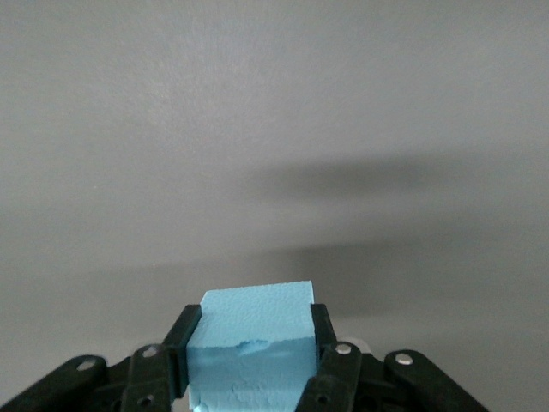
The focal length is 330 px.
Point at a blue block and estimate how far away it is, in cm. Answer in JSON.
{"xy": [252, 347], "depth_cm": 12.6}
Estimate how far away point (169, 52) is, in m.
0.258
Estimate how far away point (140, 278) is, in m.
0.307
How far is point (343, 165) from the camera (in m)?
0.275
